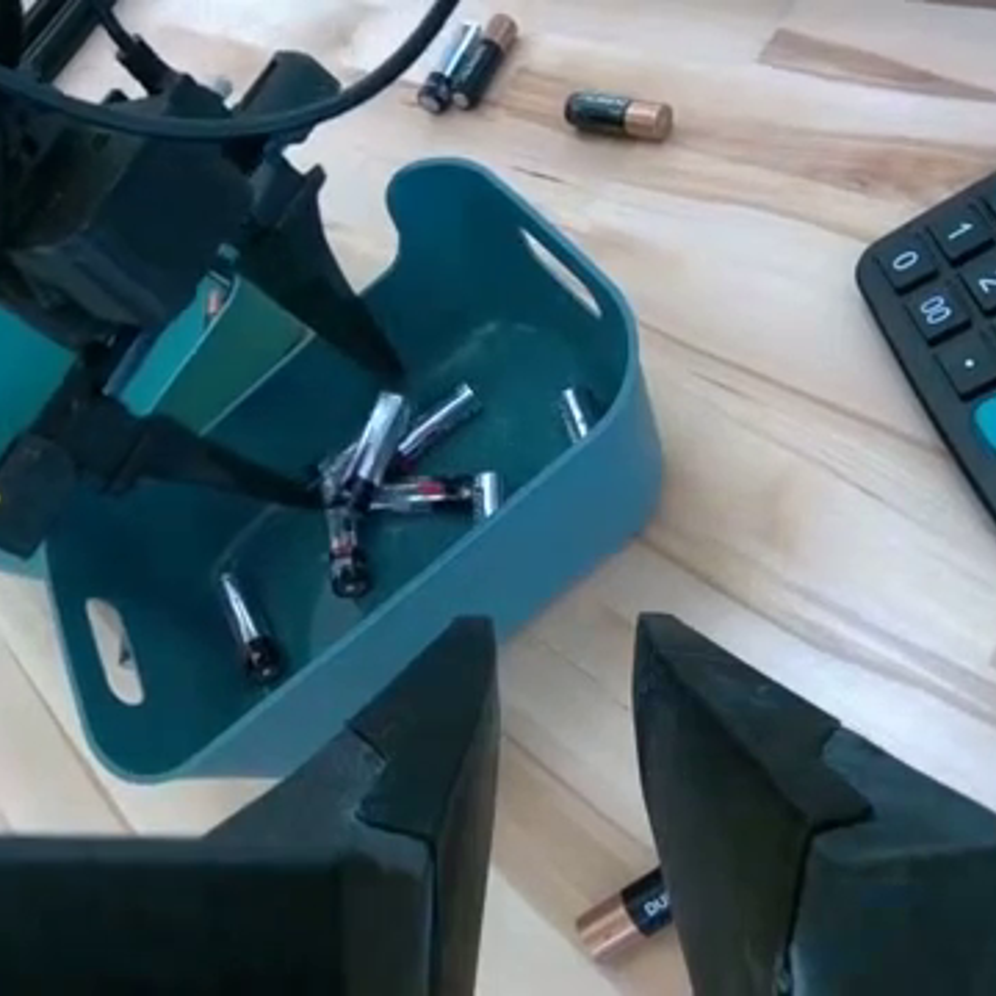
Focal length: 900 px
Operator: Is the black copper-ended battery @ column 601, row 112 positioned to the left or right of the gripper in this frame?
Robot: Easy: right.
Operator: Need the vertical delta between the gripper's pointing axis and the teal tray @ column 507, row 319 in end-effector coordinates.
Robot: 0.001 m up in the wrist view.
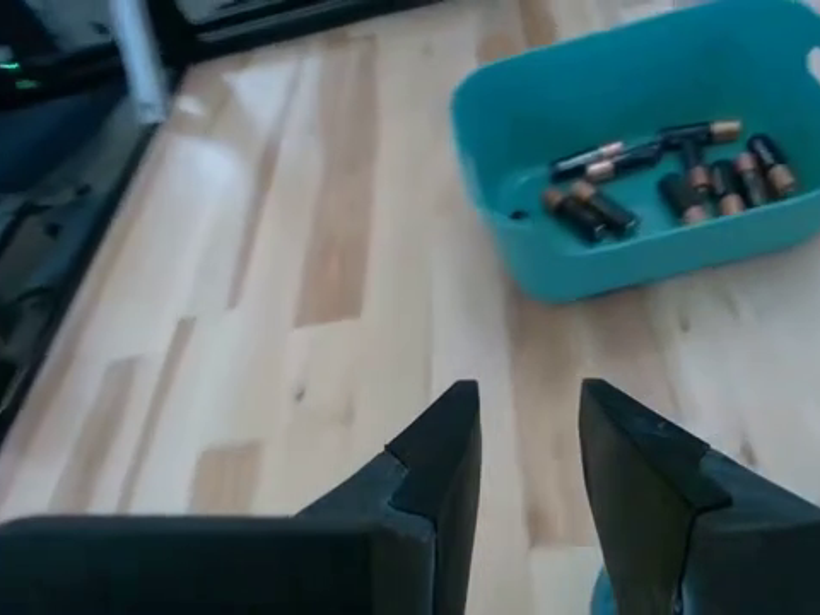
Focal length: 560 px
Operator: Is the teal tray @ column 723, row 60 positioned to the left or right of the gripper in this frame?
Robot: Easy: right.
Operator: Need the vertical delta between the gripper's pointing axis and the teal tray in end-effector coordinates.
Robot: 0.084 m up in the wrist view.
